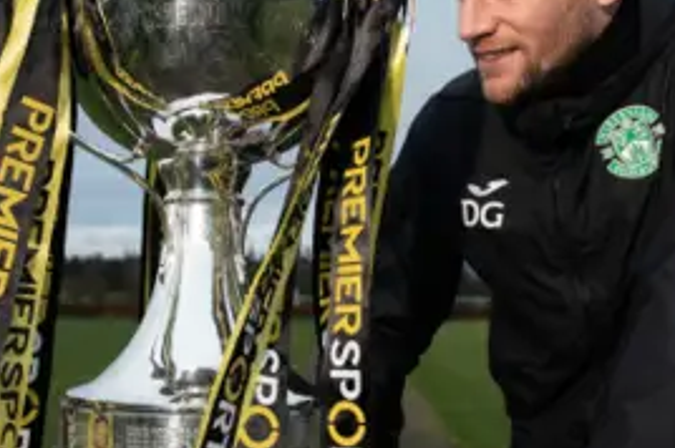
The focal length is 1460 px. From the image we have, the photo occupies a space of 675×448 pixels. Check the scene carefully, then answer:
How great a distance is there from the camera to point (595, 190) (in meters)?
2.12

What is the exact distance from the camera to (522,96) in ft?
6.70

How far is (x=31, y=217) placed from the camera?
193 cm

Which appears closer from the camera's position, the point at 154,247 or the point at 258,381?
the point at 258,381

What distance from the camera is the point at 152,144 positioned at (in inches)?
86.4

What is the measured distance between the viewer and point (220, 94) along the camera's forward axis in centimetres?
207

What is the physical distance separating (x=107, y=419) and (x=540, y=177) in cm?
73

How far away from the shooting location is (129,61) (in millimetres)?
2044

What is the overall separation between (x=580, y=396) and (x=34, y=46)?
961mm

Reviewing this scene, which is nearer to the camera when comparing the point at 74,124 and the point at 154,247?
the point at 74,124

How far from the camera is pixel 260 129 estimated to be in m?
2.13

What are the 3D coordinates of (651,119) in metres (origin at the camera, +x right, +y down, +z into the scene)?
(0.45, -0.15, 2.09)

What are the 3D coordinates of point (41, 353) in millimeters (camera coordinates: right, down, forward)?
(-446, 195, 2188)

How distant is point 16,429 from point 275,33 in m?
0.69

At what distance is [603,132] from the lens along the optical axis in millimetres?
2112

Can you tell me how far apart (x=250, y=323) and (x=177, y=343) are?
21cm

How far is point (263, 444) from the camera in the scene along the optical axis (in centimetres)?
192

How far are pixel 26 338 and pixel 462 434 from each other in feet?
45.9

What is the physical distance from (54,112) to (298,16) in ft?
1.17

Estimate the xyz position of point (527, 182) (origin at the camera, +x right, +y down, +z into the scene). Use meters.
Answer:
(0.29, -0.06, 2.20)
